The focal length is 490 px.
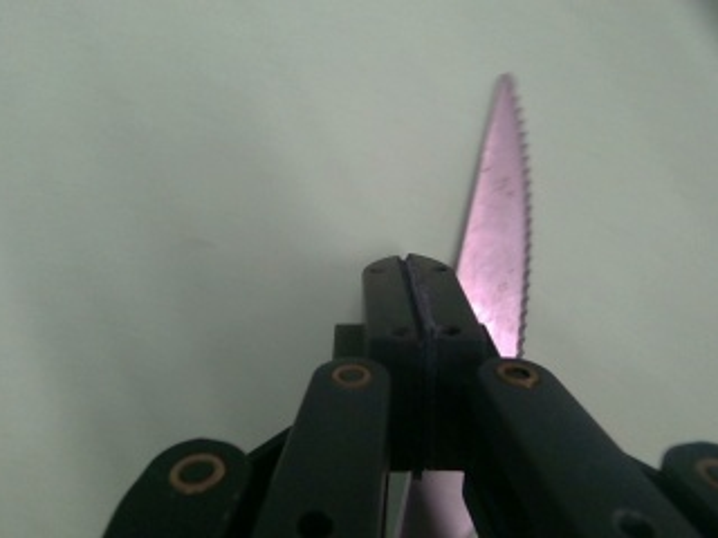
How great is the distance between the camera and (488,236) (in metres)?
0.115

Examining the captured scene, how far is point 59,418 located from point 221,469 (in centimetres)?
8.5

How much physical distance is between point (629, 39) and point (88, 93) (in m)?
0.138

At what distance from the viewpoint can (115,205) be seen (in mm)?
123

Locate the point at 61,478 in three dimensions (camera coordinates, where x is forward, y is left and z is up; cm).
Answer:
(11.6, 7.1, -5.0)

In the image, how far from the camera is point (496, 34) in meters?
0.121

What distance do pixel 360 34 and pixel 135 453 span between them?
0.383 feet

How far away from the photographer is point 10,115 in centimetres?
12.9

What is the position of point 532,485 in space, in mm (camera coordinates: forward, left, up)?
(53, -19, -23)

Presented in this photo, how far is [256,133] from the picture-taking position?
12.3cm

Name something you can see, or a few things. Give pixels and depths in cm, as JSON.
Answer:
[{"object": "serrated table knife", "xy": [503, 211], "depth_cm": 11.5}]

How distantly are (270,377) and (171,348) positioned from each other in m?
0.025

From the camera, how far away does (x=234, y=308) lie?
0.386 ft

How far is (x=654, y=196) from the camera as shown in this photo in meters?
0.113

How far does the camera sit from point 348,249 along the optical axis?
0.384ft
